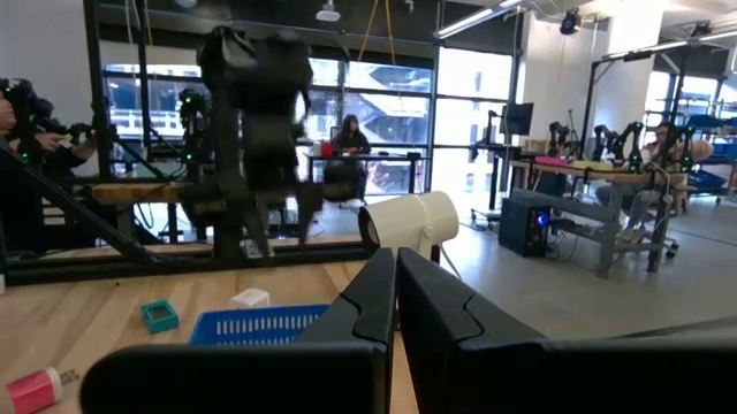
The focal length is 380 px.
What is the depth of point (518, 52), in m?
4.581
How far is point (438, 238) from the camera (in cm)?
63.0
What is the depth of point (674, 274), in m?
3.020
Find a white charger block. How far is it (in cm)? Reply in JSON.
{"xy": [251, 298], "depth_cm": 53.7}
